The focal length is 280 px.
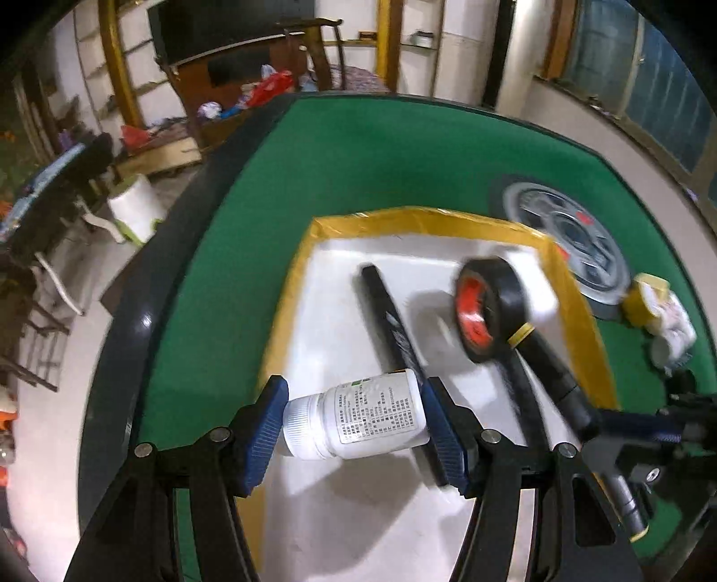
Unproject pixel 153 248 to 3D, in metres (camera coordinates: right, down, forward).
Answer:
(-0.191, -0.058, 0.208)

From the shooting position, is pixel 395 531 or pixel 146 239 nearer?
pixel 395 531

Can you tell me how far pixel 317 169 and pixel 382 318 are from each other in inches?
8.06

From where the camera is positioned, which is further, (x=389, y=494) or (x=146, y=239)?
(x=146, y=239)

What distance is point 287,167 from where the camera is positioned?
27.7cm

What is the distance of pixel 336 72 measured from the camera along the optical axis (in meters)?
1.099

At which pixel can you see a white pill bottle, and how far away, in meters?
[359,421], 0.100 meters

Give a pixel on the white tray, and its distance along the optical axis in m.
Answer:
(323, 314), 0.168 m

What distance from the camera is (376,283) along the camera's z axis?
16.9 cm

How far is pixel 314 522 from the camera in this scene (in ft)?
0.350

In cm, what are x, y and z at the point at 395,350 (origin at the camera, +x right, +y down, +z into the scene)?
(2.2, 2.3, 14.7)

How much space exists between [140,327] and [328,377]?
15.0cm

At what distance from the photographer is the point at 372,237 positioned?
0.185 meters

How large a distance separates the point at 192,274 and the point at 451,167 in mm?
301

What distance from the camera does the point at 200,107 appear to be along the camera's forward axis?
4.965 ft

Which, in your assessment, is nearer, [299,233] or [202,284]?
[202,284]

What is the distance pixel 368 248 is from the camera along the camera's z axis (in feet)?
0.628

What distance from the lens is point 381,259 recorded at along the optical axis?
0.194 metres

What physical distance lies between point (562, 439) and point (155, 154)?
2.451 m
